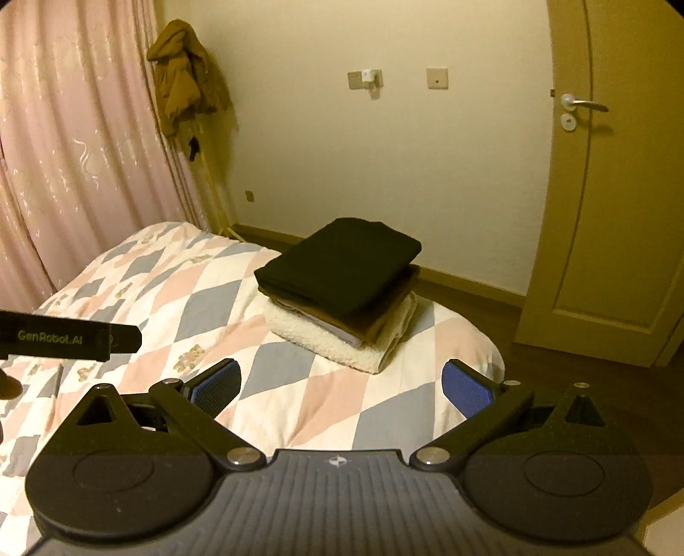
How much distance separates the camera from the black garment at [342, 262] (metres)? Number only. 0.585
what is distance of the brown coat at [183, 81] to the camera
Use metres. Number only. 1.323
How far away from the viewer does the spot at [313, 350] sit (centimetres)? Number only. 64.5
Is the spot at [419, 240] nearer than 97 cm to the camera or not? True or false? false
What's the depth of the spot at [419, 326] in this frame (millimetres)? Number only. 644
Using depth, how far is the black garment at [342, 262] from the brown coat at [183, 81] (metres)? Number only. 1.595
